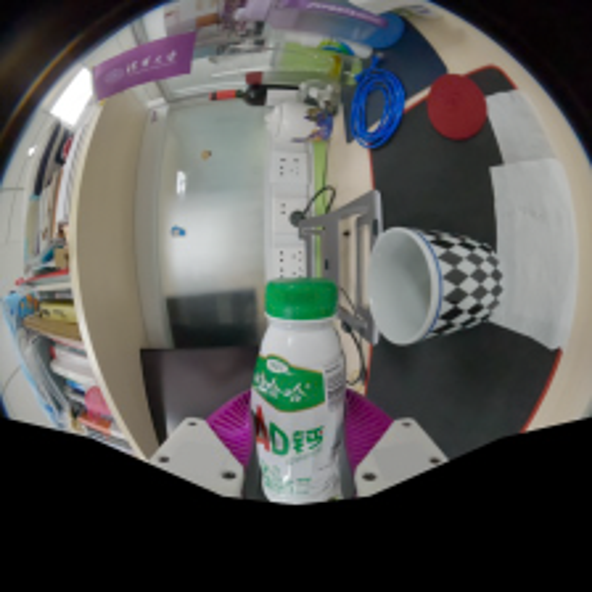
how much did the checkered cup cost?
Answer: i can't tell the price of the cup from a photo.
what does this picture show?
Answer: it's a fisheye view of a cluttered desk, with a white bottle with a green cap held in a gripper and a black and white checkered cup nearby.
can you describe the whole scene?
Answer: a gripper with purple ridged fingers is at a white bottle with a green cap, in front of a desk seen sideways through a wide round lens. on the desk there's a checkered cup, a coiled blue cable, a round red object and some white paper on a dark mat. shelves packed with books and papers are off to the left, and a row of power sockets runs along the back.
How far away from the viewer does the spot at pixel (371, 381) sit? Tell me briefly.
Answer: 365 millimeters from the camera.
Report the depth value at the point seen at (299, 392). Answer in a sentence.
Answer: It's 92 millimeters away.
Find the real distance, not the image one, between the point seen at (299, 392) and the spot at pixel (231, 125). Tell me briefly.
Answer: 626 millimeters or so.
